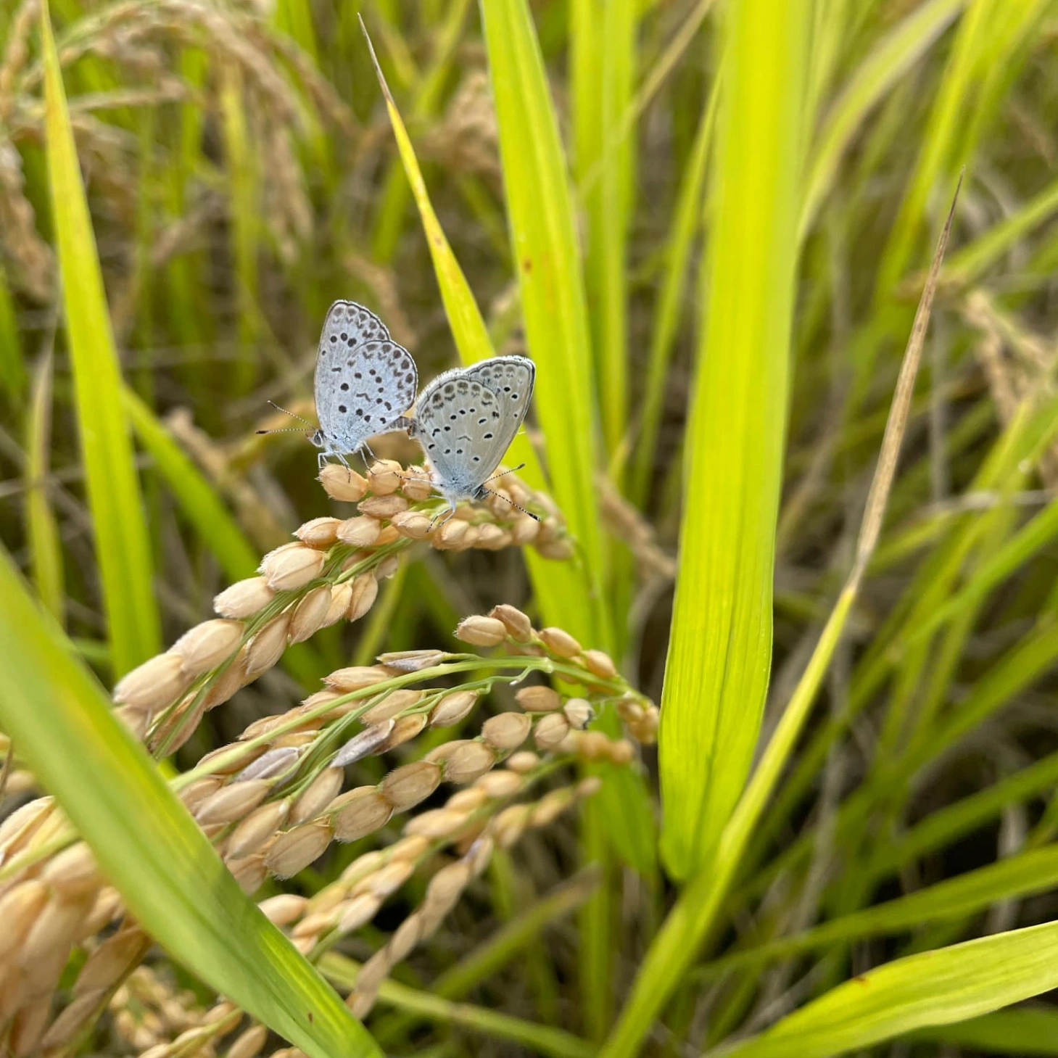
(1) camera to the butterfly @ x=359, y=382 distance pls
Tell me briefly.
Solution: 127 millimetres.
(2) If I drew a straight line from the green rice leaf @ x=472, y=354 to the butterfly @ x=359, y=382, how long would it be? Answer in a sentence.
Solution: I'd say 13 millimetres.
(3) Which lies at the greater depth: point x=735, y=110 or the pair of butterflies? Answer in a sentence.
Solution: The pair of butterflies lies farther out.
